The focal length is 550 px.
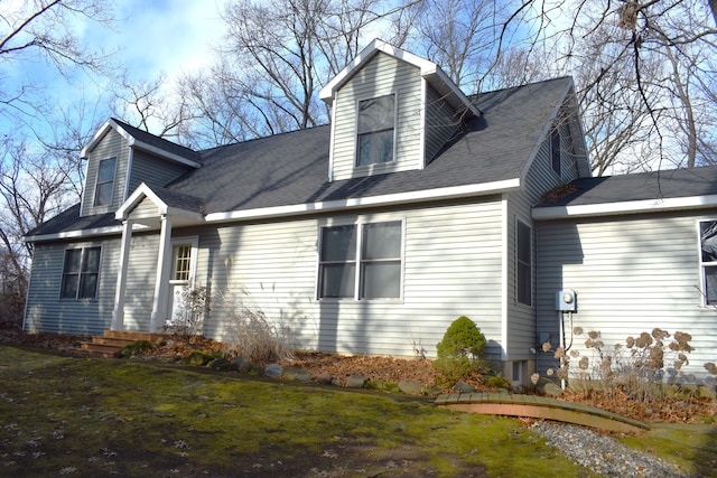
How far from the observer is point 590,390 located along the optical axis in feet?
26.1

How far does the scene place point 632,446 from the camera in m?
5.04

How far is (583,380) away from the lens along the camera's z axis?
7.82 metres

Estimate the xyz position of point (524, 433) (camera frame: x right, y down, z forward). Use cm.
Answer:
(157, 184, 523)

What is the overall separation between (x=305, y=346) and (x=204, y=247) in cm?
363

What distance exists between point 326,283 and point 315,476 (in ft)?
22.3

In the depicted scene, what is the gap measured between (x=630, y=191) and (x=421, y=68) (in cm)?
451

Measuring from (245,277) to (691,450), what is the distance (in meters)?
8.72

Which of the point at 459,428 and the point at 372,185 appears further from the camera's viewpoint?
the point at 372,185

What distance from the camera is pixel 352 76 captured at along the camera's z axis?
11930 millimetres

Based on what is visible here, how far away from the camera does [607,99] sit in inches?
286

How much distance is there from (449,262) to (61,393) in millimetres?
6000

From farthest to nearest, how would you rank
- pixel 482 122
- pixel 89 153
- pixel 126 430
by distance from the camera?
pixel 89 153 → pixel 482 122 → pixel 126 430

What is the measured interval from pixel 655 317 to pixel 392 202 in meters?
4.83

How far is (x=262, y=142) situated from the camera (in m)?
16.9

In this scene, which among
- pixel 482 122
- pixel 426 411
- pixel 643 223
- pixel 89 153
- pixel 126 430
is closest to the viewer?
pixel 126 430

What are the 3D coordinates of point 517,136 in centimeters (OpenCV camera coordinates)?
(300, -195, 1049)

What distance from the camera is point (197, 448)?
14.9ft

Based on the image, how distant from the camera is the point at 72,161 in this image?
3030 cm

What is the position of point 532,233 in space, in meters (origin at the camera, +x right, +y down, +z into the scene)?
(3.33, -0.11, 10.62)

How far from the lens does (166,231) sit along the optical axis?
1192 cm

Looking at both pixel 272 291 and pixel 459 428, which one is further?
pixel 272 291

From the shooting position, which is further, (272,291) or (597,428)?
(272,291)
